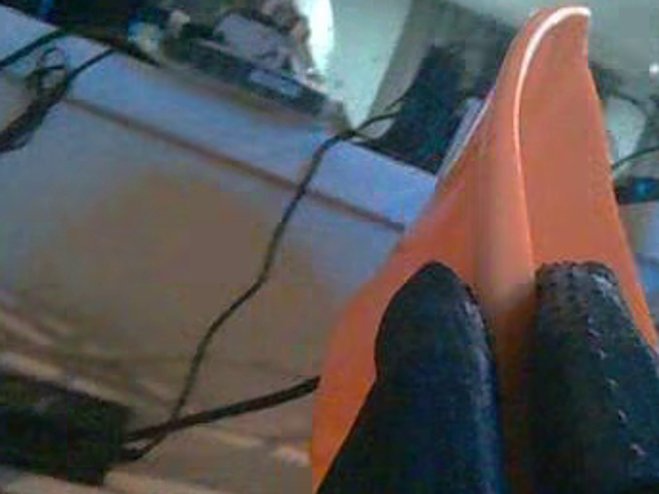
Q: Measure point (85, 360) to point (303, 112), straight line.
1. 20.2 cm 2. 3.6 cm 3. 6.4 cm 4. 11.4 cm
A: 1. 20.2 cm
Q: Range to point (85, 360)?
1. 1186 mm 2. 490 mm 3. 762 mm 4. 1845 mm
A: 2. 490 mm
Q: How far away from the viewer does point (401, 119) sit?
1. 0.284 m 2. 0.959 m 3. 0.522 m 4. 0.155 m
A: 3. 0.522 m
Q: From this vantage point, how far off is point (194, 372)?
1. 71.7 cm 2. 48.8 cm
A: 2. 48.8 cm
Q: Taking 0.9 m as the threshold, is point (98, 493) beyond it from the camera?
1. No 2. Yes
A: 1. No
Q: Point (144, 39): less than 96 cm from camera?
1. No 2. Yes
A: 2. Yes
